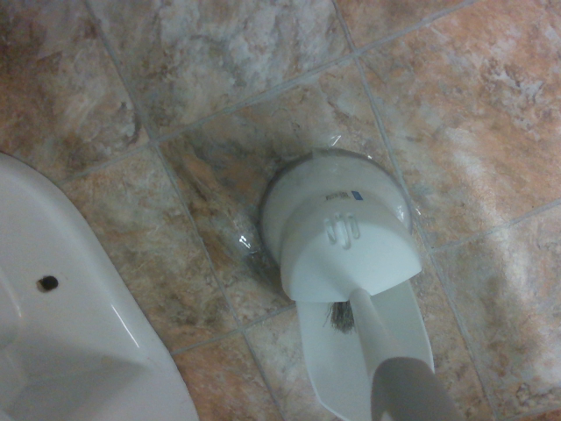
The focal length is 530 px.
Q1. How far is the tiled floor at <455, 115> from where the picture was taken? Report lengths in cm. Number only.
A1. 47.2

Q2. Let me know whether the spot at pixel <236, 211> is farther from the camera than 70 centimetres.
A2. Nope.

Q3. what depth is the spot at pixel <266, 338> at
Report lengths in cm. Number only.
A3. 52.4

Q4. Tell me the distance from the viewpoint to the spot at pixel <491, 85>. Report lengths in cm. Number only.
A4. 46.6

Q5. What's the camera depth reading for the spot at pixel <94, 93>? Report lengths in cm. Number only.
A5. 47.4

